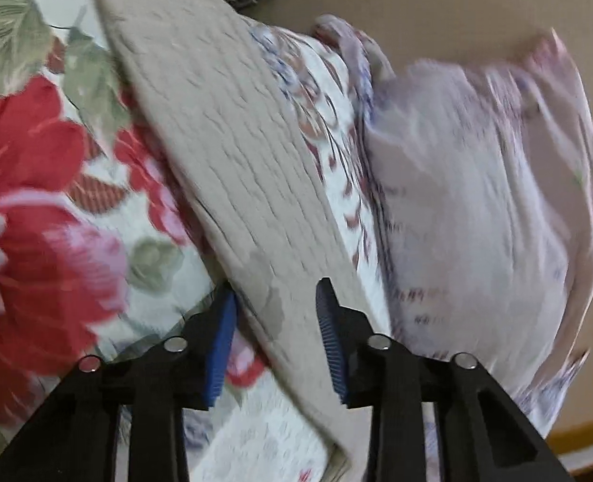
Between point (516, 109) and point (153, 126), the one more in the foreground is point (153, 126).
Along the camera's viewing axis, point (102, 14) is 66 millimeters out.
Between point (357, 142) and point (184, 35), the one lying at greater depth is point (357, 142).
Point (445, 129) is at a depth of 254 millimeters.
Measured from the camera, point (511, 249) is 251 millimeters away.
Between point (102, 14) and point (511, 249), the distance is 367 millimeters.
